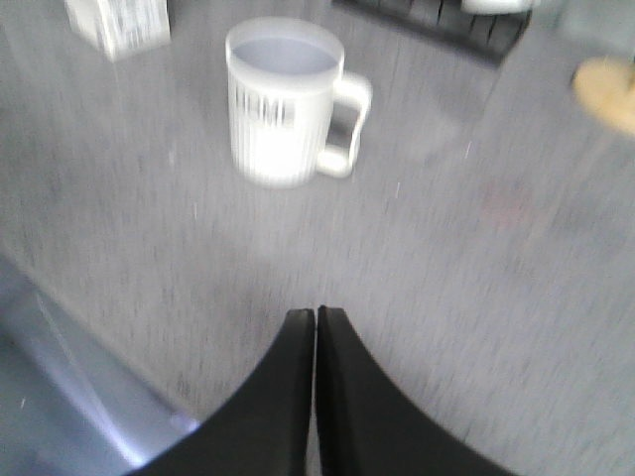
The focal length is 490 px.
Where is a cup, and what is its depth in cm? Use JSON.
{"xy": [285, 61], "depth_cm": 38.2}
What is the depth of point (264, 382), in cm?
8.0
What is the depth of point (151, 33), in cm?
49.3
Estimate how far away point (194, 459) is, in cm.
5.8
